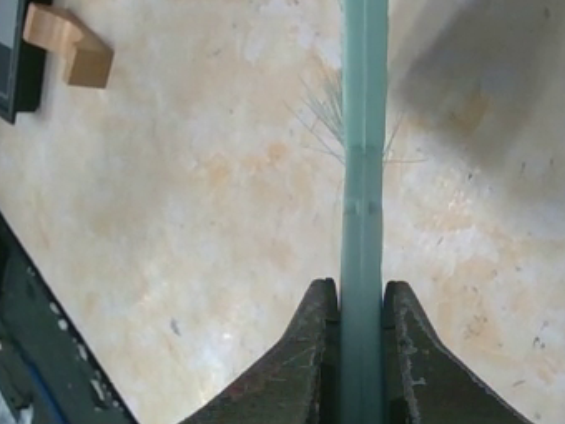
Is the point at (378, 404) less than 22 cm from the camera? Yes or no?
Yes
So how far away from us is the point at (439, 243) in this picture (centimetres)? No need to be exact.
28 cm or so.
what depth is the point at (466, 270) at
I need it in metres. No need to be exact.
Estimated at 0.27 m.
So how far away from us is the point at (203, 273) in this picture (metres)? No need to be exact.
Roughly 0.40 m from the viewpoint.
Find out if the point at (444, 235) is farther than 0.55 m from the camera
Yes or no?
No
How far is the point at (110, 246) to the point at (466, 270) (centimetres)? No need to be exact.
About 28 cm, straight-line.
